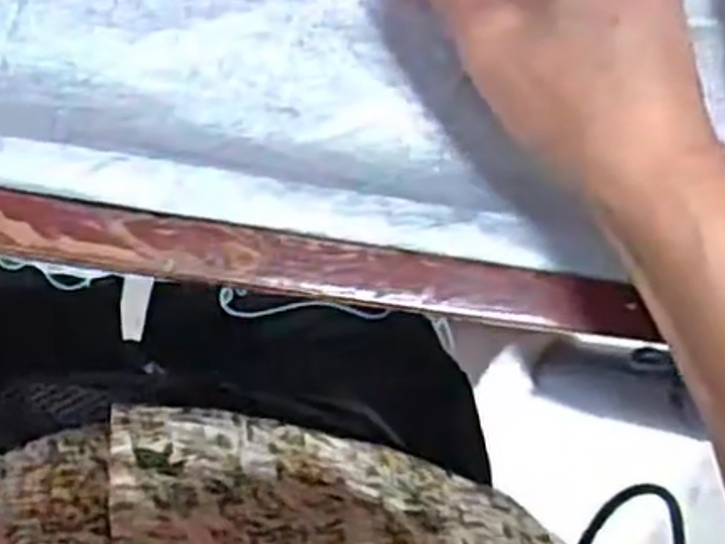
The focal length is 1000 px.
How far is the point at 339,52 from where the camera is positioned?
0.37m

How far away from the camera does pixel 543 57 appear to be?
326 millimetres

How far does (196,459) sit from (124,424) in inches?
1.09

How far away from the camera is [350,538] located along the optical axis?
32.6 centimetres

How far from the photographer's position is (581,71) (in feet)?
1.06

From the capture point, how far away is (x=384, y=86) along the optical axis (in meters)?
0.37

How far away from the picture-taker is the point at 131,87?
34.0cm

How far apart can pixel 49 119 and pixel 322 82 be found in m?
0.10

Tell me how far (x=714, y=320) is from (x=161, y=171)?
0.18 m

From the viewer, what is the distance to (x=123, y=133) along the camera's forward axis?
334 millimetres

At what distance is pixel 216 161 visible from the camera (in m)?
0.34

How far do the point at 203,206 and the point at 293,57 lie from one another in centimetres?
6.6

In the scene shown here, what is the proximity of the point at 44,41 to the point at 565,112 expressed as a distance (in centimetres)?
17.1

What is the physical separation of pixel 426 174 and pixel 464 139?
2.1 centimetres

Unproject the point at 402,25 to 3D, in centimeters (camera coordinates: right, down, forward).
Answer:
(1.2, -9.0, 37.4)

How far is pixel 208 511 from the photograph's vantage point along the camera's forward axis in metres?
0.32

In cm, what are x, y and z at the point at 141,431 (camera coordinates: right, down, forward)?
(-7.8, 5.6, 34.2)

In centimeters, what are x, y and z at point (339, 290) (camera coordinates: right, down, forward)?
(-1.0, 0.6, 35.4)
